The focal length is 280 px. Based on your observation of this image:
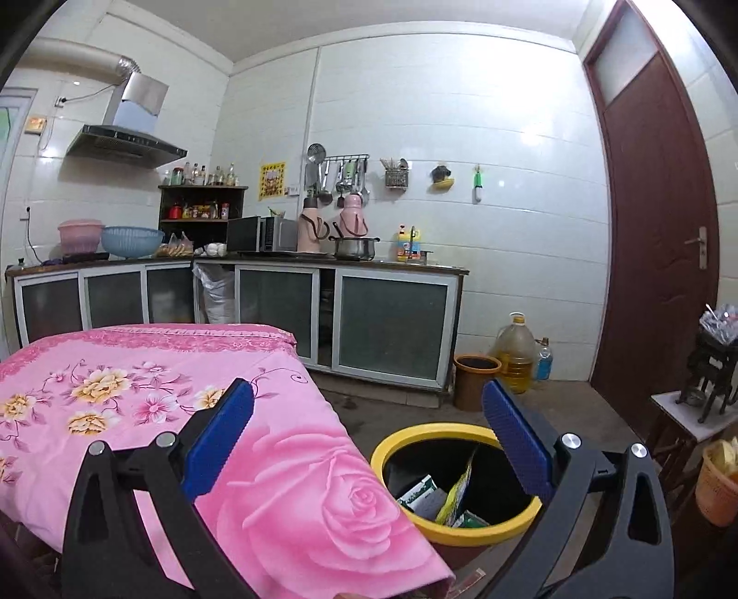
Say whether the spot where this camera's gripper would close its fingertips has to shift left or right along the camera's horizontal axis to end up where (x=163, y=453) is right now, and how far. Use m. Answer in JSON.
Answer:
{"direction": "left", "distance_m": 0.060}

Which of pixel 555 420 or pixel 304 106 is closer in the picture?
pixel 555 420

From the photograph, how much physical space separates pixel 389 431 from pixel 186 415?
1.046 metres

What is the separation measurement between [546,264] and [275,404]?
6.207ft

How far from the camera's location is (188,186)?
6.438ft

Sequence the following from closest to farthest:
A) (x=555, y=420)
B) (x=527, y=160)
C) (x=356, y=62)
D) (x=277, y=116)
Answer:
(x=555, y=420) < (x=527, y=160) < (x=356, y=62) < (x=277, y=116)

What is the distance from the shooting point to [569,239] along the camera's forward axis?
1586 millimetres

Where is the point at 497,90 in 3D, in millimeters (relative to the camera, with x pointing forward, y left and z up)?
(1560, -986, 1608)

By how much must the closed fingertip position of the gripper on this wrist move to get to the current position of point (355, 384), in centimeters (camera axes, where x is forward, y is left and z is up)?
(141.4, 7.3, -43.9)

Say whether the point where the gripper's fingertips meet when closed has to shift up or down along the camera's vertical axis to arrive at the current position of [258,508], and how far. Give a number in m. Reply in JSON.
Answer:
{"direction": "down", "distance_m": 0.162}

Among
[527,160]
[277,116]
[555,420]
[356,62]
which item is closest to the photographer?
[555,420]

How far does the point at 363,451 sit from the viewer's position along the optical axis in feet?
3.484

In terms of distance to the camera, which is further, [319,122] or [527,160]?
[319,122]

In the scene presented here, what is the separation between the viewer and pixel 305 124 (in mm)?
2004

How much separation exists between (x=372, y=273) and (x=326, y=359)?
0.568 metres

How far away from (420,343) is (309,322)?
24.82 inches

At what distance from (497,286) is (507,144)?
1033mm

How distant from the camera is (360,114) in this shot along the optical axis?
1875 millimetres

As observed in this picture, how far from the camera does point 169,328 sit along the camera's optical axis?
715mm

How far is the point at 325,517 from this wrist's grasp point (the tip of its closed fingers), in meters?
0.187

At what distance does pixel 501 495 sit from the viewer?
0.364 m

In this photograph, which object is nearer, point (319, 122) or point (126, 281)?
point (126, 281)

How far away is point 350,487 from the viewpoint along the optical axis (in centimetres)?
25.1

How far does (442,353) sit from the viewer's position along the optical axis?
4.487ft

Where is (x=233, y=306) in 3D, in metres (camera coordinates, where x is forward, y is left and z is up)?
(1.803, 0.936, -0.048)

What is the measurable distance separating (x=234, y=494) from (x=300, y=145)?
238.2cm

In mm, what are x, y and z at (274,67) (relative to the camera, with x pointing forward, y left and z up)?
(2016, 946, 2339)
